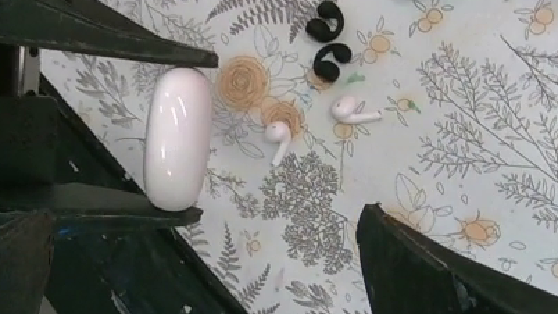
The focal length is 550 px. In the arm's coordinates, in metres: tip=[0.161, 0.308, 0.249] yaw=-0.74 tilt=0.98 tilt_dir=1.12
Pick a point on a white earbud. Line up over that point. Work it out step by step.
White earbud: pixel (275, 131)
Going straight down, the gripper lands at: (351, 196)
Offset right in the image ≈ -0.048 m
Offset up in the image ≈ 0.044 m
Image right, in the arm's axes = (cos(yaw), sin(yaw)) = (cos(-0.74), sin(-0.74)) = (0.738, -0.674)
Image up, in the arm's axes = (-sin(yaw), cos(yaw)) = (0.674, 0.738)
Move = offset right * image right + offset up * image up = -0.048 * (0.738, -0.674) + 0.044 * (0.674, 0.738) = (-0.006, 0.065) m
Goal = tip + move = (0.161, 0.308) + (-0.006, 0.065) = (0.155, 0.373) m
Length of the move = sqrt((-0.006)^2 + 0.065^2) = 0.065 m
Already lined up (within 0.02 m)? 0.065 >= 0.02, so no
